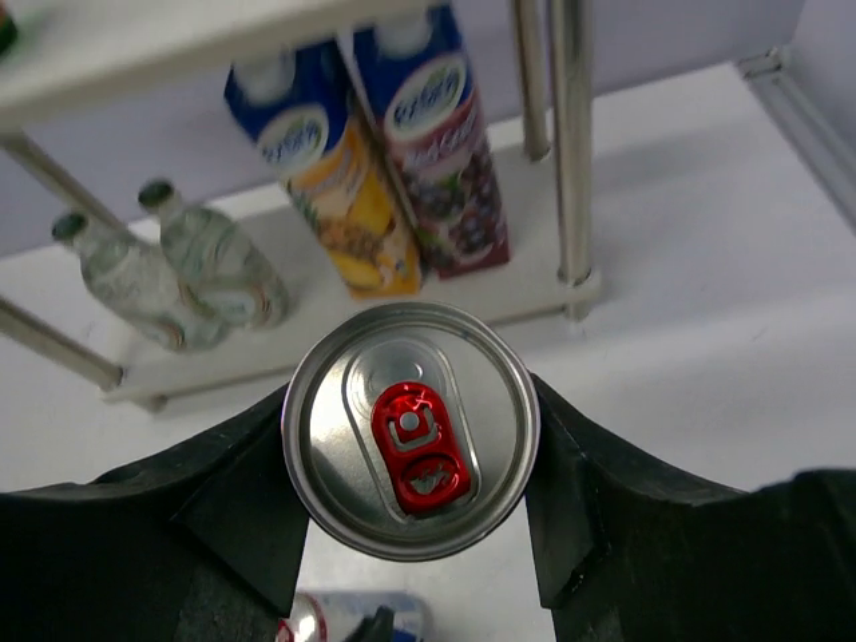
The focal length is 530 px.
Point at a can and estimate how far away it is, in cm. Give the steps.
Pixel: (411, 424)
Edges: (318, 523), (501, 341)
Apparent span = √((501 − 318)² + (523 − 341)²) = 258 px
Physical span ≈ 5.2 cm
Distance = focal length × physical span / apparent span = 530 × 5.2 / 258 = 10.7 cm
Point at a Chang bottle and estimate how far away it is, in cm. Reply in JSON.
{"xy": [206, 248], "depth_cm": 41.6}
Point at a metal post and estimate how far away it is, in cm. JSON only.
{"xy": [571, 54], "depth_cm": 27.9}
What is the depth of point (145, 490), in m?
0.064
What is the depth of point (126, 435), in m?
0.561
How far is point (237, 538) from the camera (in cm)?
8.6
